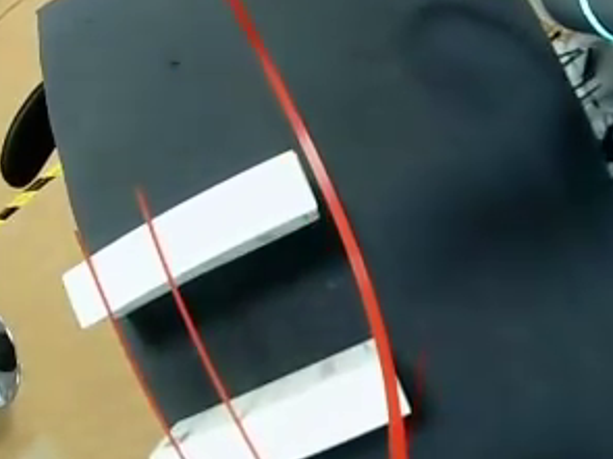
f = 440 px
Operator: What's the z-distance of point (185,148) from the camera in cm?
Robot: ~54 centimetres
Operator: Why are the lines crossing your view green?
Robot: They're red, not green.
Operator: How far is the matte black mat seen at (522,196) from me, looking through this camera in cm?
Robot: ~51 centimetres
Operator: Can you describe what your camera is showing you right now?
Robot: I see a large dark surface with two white rectangular bars lying on it, and several red lines running across the view. Beyond the dark surface there is a tan floor with a strip of yellow and black striped tape.
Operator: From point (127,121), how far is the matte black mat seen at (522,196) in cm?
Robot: ~53 centimetres
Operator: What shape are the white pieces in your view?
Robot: They are long, straight-edged rectangular bars.
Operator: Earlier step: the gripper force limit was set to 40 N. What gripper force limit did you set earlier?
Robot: 40 N.
